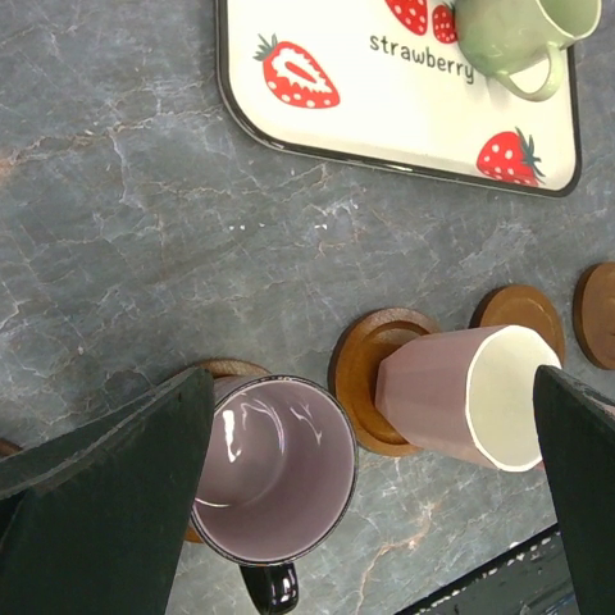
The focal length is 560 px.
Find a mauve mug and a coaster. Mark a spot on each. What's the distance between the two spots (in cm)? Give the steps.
Mauve mug: pixel (458, 377), depth ≈ 30.6 cm
Coaster: pixel (607, 300), depth ≈ 55.9 cm
Gap across the image ≈ 19.4 cm
Depth gap = 55.9 - 30.6 = 25.3 cm
Straight-line distance = √(gap across the image² + depth gap²) = √(19.4² + 25.3²) = 31.9 cm
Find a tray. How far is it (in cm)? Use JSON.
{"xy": [336, 95], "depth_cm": 40.5}
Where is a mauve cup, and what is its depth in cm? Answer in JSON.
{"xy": [279, 468], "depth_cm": 34.4}
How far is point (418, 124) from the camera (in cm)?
44.6
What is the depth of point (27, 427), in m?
0.29
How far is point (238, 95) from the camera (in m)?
0.36
